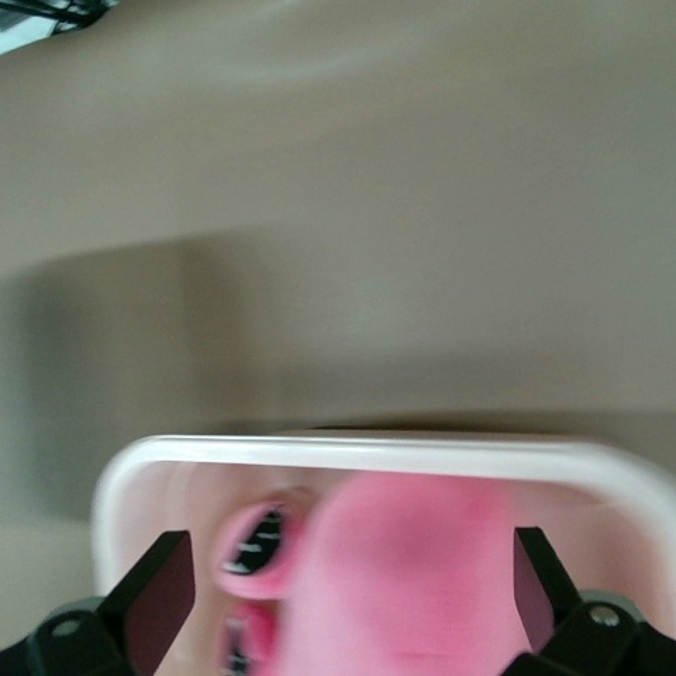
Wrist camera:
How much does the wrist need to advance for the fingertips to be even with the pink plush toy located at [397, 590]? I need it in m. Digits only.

0.102

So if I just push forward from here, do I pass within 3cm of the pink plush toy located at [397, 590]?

No

